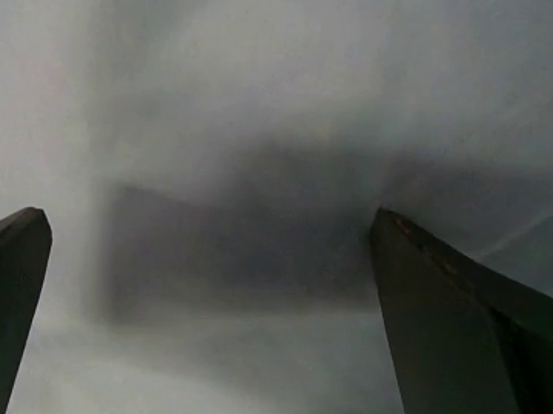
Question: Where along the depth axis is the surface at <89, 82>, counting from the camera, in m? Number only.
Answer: 0.172

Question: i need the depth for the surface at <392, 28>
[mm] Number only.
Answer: 136

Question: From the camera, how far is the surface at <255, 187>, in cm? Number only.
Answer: 16.3

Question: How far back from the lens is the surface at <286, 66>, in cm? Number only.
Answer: 14.9

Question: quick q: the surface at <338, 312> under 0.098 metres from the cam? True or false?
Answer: False.

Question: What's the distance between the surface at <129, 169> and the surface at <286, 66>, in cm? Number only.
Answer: 5.9

